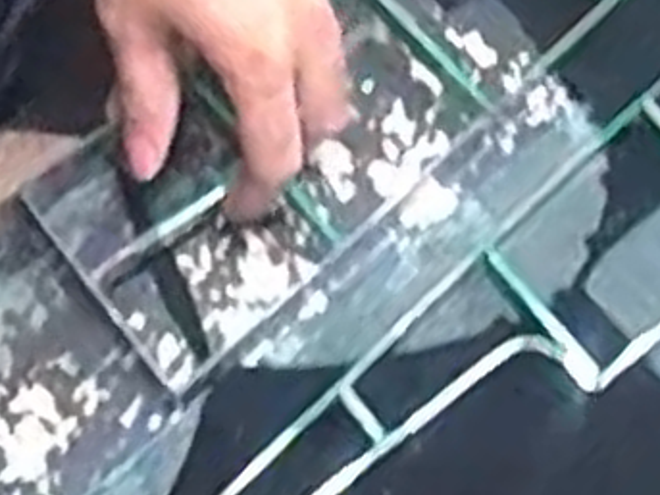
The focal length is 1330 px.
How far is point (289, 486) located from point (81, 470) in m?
0.095

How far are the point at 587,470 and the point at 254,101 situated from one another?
7.08 inches

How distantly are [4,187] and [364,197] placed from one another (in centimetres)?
14.1

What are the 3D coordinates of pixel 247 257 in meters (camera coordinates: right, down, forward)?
(-0.033, 0.004, 0.541)

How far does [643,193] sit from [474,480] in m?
0.138

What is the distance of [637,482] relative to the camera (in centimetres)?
48.6

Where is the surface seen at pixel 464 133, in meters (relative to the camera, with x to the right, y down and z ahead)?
(0.057, -0.048, 0.564)

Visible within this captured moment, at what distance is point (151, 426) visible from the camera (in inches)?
20.31

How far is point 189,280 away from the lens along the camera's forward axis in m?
0.537

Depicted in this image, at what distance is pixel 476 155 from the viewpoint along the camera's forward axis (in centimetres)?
56.4

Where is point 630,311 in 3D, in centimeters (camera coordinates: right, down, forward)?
(11.9, 2.5, 52.4)

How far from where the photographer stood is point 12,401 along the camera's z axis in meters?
0.521

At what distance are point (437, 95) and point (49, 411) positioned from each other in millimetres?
205

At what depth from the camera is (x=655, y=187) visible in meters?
0.532

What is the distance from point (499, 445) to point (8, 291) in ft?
0.658

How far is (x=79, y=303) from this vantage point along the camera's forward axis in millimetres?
532

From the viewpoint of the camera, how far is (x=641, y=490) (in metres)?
0.485

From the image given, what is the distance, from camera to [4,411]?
0.519 meters
